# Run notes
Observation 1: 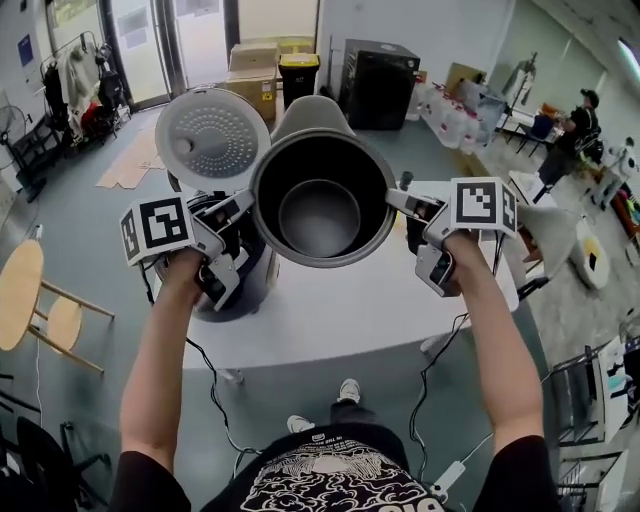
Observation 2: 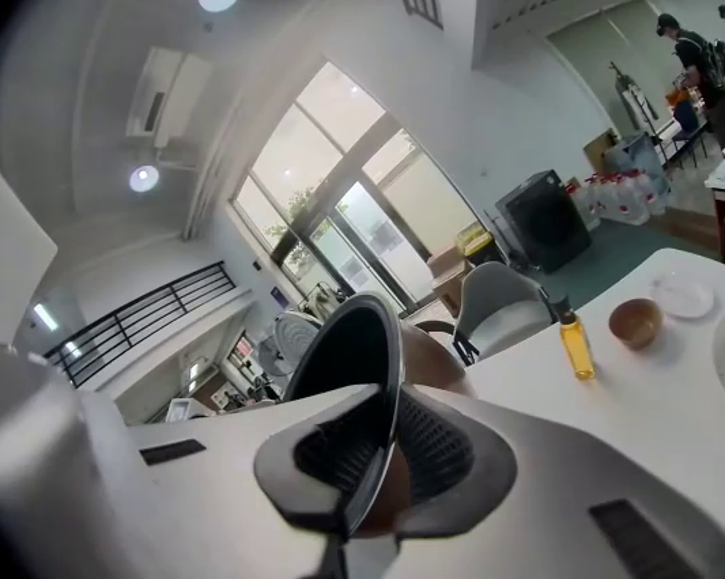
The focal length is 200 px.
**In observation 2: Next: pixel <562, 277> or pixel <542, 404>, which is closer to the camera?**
Pixel <542, 404>.

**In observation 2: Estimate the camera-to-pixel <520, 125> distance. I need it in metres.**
1.87 metres.

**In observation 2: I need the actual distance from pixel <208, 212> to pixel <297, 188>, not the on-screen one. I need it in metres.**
3.02 metres.

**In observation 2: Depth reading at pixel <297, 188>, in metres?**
4.08 metres.

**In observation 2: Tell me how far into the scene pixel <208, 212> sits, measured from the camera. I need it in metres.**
4.97 metres.

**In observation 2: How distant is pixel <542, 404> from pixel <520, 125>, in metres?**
3.41 metres.

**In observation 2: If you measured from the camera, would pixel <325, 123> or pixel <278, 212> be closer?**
Pixel <325, 123>.

